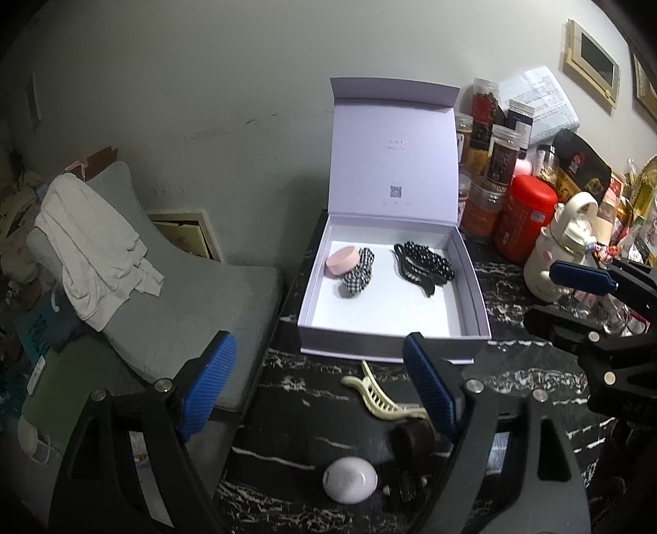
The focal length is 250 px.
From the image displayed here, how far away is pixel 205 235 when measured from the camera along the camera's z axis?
2.766 feet

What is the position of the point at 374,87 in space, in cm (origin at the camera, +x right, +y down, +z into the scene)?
(9.2, -30.2, 35.0)

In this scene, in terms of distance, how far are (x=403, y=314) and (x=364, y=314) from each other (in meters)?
0.055

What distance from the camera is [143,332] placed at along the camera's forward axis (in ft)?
1.900

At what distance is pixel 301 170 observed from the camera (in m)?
0.623

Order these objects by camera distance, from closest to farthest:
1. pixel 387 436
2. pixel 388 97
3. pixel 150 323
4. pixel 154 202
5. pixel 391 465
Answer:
pixel 391 465
pixel 387 436
pixel 388 97
pixel 150 323
pixel 154 202

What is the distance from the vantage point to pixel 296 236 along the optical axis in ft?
2.539

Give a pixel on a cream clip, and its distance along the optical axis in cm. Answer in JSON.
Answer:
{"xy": [380, 397], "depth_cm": 23.5}

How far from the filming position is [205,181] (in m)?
0.705

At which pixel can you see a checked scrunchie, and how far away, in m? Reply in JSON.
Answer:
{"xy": [358, 272], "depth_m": 0.356}

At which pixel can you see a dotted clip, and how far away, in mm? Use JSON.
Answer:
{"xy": [425, 263], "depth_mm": 375}

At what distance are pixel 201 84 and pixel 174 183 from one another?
363 mm

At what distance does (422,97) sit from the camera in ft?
1.151

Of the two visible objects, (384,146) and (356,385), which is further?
(384,146)

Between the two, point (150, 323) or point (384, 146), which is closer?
point (384, 146)

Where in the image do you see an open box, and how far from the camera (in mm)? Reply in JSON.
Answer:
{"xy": [394, 341], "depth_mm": 252}

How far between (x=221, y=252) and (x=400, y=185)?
2.388 feet

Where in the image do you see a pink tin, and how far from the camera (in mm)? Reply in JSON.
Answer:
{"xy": [342, 260], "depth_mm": 367}

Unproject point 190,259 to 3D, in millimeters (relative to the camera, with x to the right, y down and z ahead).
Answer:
(-471, -15, 826)

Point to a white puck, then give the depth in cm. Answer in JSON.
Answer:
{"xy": [349, 479], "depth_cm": 15.9}

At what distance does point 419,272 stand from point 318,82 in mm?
459

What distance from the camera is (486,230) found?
417 millimetres

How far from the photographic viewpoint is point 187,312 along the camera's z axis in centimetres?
68.9
